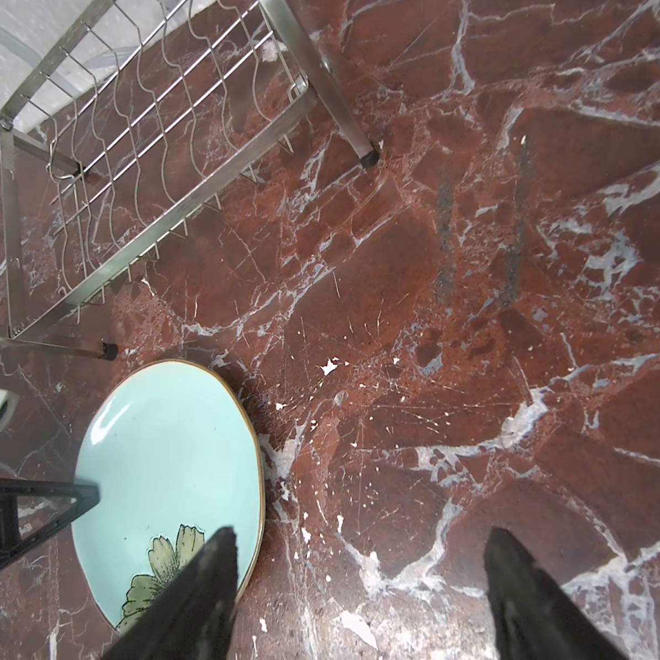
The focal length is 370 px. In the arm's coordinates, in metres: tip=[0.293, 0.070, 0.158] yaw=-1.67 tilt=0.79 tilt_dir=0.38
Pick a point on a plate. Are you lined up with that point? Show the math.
Plate: pixel (169, 451)
Where the gripper would land if lowered vertically: (456, 471)
Offset right in the picture ≈ -0.242 m
Offset up in the picture ≈ 0.006 m
Picture right, in the arm's axes = (cos(yaw), sin(yaw)) = (cos(-1.67), sin(-1.67)) = (-0.099, -0.995)
Picture up, in the arm's axes = (-sin(yaw), cos(yaw)) = (0.995, -0.099)
Move = offset right × picture right + offset up × picture up = -0.242 × (-0.099, -0.995) + 0.006 × (0.995, -0.099) = (0.030, 0.240) m
New position = tip + move = (0.293, 0.070) + (0.030, 0.240) = (0.323, 0.310) m
Distance to move = √(0.030² + 0.240²) = 0.242 m
Lined up (within 0.02 m)? 0.242 ≥ 0.02, so no
